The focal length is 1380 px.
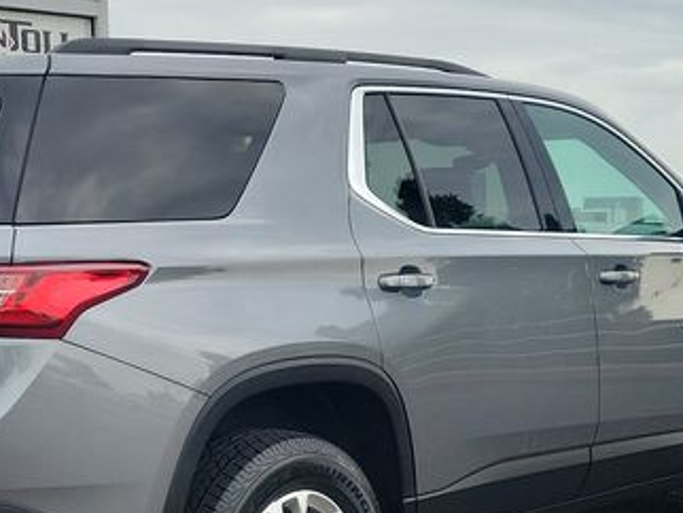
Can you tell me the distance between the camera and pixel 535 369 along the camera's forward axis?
433cm

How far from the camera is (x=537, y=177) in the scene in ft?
15.3

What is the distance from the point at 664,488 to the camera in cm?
511

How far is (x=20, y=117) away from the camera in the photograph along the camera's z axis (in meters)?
3.19

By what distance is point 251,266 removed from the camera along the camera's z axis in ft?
11.3

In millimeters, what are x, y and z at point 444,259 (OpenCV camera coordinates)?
(297, 11, 4047)

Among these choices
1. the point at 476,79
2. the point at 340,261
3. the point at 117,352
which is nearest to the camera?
the point at 117,352

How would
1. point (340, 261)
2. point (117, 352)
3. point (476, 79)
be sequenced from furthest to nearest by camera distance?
1. point (476, 79)
2. point (340, 261)
3. point (117, 352)

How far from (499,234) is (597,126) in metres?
0.95

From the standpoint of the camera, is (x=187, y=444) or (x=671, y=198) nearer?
(x=187, y=444)

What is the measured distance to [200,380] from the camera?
323 centimetres

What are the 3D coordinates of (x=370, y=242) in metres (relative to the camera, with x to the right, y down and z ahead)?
(0.08, -0.04, 3.83)

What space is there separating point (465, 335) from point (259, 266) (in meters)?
0.84

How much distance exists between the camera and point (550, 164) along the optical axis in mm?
4735

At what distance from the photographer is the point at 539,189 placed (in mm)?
4646

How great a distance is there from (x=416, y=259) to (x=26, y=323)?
1335 millimetres

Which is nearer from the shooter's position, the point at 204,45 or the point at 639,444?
the point at 204,45

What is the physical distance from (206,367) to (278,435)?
1.27 ft

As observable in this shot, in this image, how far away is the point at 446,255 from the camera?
4060 mm

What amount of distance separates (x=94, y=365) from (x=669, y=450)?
2676 mm

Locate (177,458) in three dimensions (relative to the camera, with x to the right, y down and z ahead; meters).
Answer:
(-0.38, 0.47, 3.18)

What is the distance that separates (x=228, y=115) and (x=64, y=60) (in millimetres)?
492

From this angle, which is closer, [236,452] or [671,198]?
[236,452]
